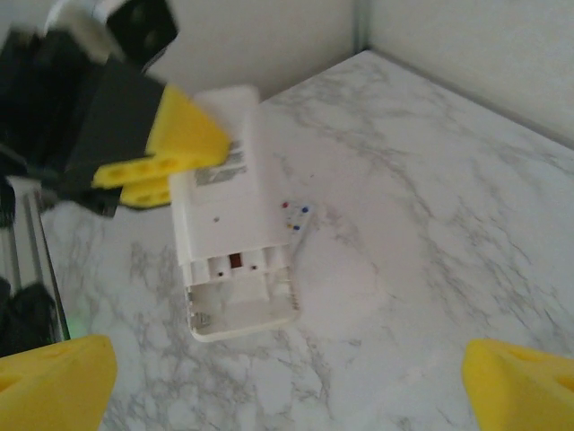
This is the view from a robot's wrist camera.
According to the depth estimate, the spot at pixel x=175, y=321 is 0.427 m from the camera.
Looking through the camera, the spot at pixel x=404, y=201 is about 0.491 m away.
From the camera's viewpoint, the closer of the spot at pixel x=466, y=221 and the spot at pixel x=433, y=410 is the spot at pixel x=433, y=410.
